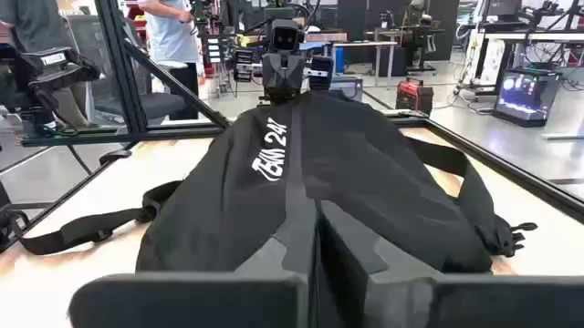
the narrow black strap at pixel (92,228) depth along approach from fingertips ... 21.7cm
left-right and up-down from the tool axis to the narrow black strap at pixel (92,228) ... 26.0cm to the left and 14.7cm down
